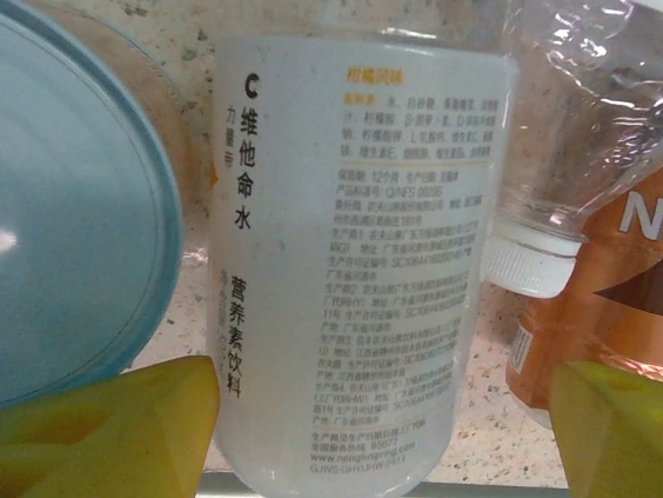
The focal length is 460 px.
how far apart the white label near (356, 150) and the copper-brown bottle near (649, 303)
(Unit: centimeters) 10.1 centimeters
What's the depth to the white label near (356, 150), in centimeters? 7.6 centimeters
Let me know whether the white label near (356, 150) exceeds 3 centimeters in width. yep
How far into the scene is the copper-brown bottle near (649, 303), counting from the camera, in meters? 0.127 meters
